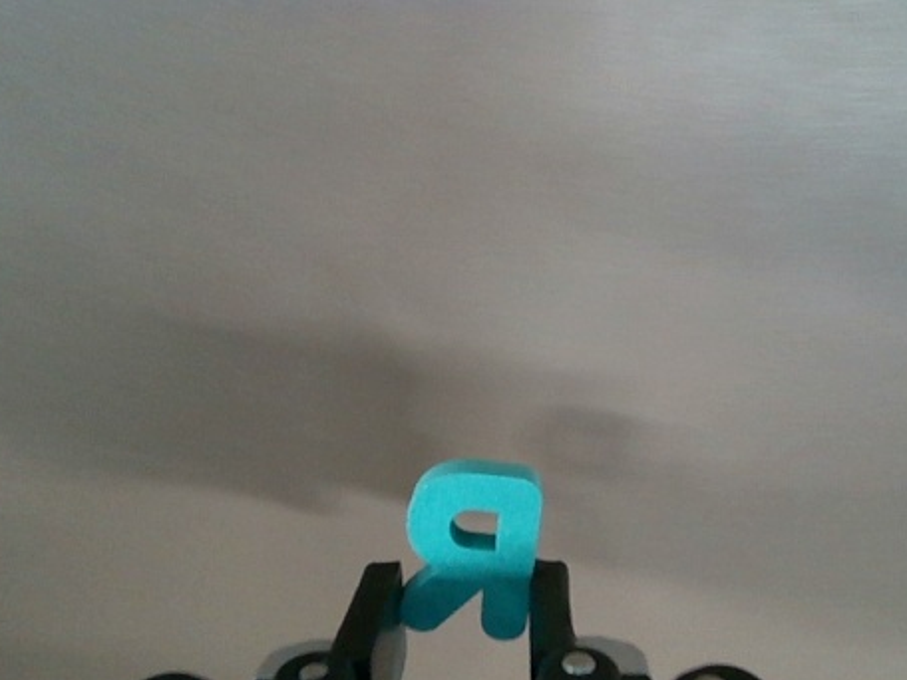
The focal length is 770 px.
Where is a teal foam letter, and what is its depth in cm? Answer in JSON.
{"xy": [464, 563], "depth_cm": 13.6}
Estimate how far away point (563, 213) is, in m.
0.17
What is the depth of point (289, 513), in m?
0.20
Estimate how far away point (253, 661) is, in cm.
21.9
